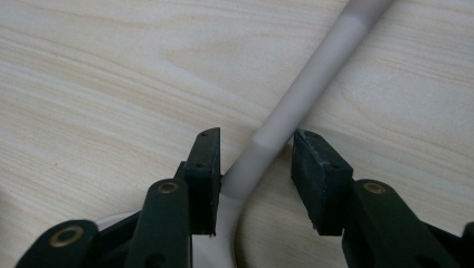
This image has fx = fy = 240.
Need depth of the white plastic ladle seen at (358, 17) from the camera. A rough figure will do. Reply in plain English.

In camera coordinates, the white plastic ladle seen at (358, 17) has a depth of 112mm.

